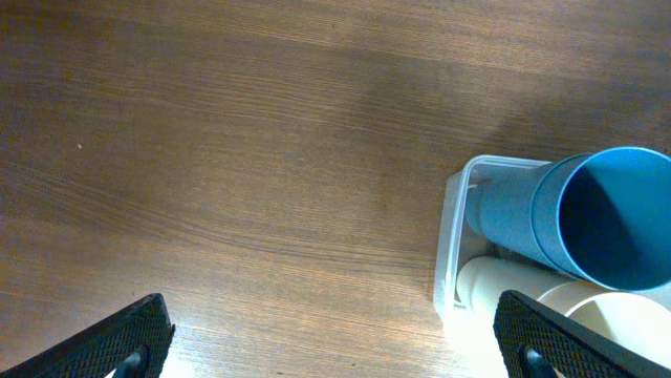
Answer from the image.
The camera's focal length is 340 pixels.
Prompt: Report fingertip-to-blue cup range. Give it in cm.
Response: 29.4 centimeters

